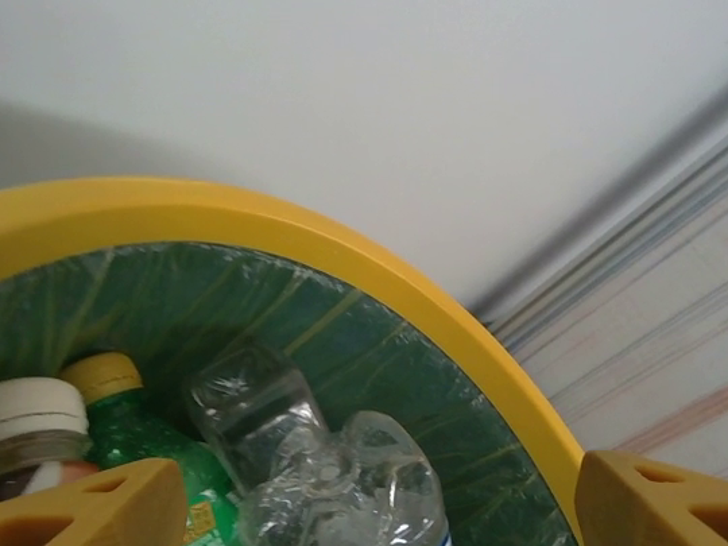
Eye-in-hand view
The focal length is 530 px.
Query: i need the depth for the bin near [352, 254]
(Unit: mm) Use a full sentence.
Result: In this image, the depth of the bin near [352, 254] is roughly 221 mm.
Query: How far apart, point to point, are the bin near [352, 254] and the green bottle near [193, 465] (mm)? Use a full sentence.
Result: From the bin near [352, 254] to the green bottle near [193, 465] it is 101 mm.
Query: Now find how far the white-capped bottle near [20, 430] is from pixel [484, 533]. (Unit: mm) Use a full sentence.
Result: The real-world distance between pixel [484, 533] and the white-capped bottle near [20, 430] is approximately 189 mm.
Query: Pick the nearer of pixel [295, 240] and the white-capped bottle near [20, 430]. Use a full sentence.
Result: Between the white-capped bottle near [20, 430] and pixel [295, 240], the nearer to the camera turns out to be the white-capped bottle near [20, 430].
Query: How far does the camera sit from the green bottle near [193, 465] (mm)? Use a full sentence.
Result: The camera sees the green bottle near [193, 465] at a depth of 173 mm.
